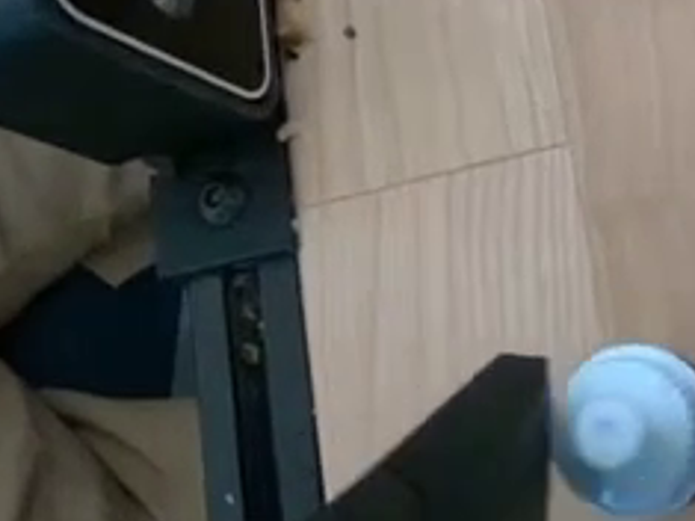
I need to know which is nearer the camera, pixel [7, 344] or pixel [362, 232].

pixel [362, 232]

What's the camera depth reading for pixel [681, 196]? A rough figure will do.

5 inches

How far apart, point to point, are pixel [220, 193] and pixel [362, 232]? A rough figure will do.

1 inch

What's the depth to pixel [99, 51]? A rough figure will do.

5 inches

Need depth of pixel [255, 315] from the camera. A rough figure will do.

6 inches

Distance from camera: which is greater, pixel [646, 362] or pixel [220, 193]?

pixel [220, 193]

